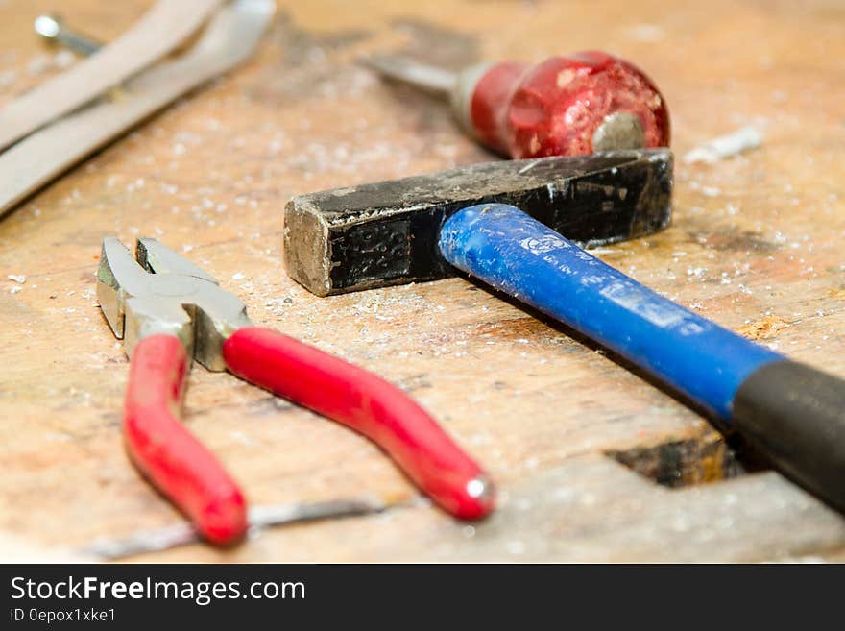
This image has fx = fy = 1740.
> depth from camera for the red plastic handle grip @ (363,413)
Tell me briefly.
The red plastic handle grip @ (363,413) sits 51.0 centimeters from the camera.
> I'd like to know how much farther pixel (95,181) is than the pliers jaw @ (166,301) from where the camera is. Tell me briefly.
The range offset of pixel (95,181) beyond the pliers jaw @ (166,301) is 18.6 centimeters.
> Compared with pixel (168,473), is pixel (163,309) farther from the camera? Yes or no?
Yes
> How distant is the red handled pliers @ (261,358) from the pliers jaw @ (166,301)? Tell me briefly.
distance from the pliers jaw @ (166,301) to the red handled pliers @ (261,358) is roughly 4.1 centimeters
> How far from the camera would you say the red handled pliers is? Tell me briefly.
The red handled pliers sits 53.5 centimeters from the camera.
